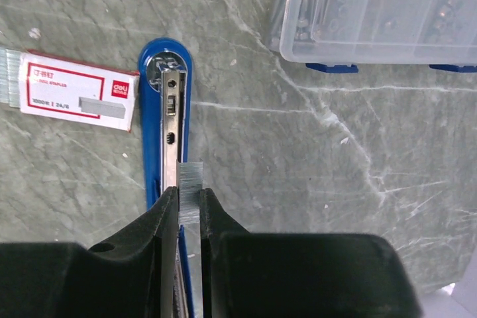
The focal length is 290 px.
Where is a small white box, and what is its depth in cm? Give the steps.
Position in the image: (79, 92)
Edge pixels: (71, 121), (81, 62)
Span in pixels = sqrt((81 - 71)^2 + (121 - 62)^2) = 60 px
Physical span: about 3.7 cm
Distance from the camera = focal length * physical span / span in pixels = 290 * 3.7 / 60 = 17.9 cm
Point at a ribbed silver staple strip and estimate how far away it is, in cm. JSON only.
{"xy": [191, 169], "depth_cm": 14.7}
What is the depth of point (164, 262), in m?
0.088
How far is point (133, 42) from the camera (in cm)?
18.9
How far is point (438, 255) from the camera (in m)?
0.423
